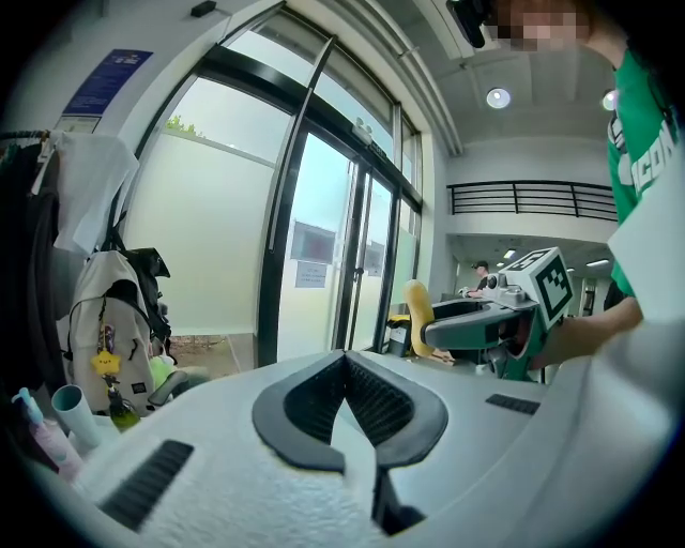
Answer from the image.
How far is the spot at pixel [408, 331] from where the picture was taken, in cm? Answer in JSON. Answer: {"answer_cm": 208.2}
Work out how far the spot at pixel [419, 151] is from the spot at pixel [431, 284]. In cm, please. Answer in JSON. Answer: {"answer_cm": 282.4}
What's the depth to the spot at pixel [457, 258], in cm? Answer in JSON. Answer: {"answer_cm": 440.9}
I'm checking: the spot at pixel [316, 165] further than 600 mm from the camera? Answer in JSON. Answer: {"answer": true}
